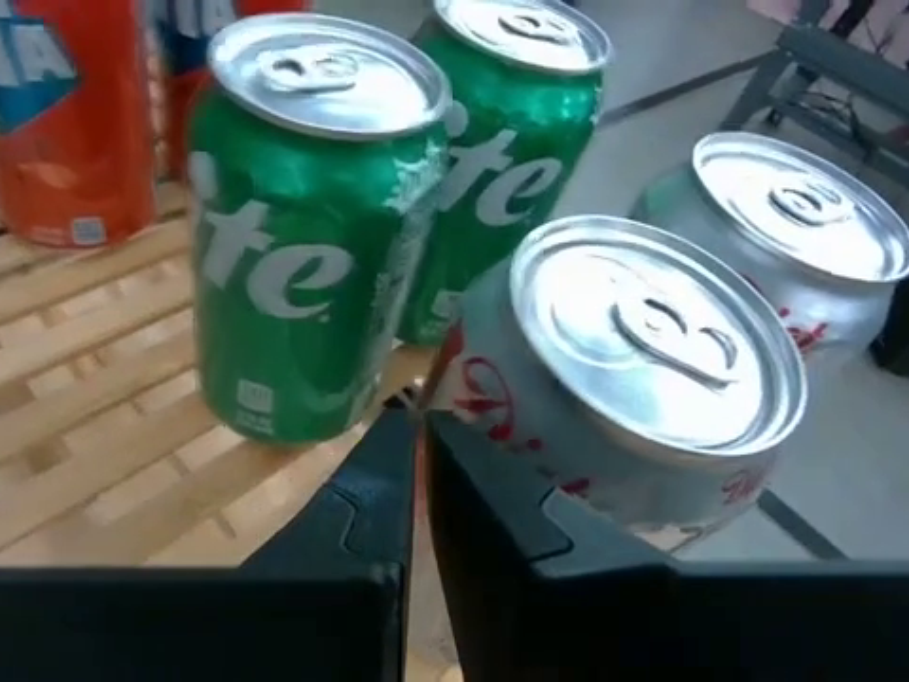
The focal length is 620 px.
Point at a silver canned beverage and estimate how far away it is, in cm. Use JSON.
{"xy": [762, 201], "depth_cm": 14.1}
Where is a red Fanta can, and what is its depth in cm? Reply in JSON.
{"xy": [184, 76], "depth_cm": 24.1}
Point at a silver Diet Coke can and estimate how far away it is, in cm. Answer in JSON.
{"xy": [618, 368], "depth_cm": 9.8}
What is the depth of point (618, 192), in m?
2.25
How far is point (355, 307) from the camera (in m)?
0.16
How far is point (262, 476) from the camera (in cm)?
20.4
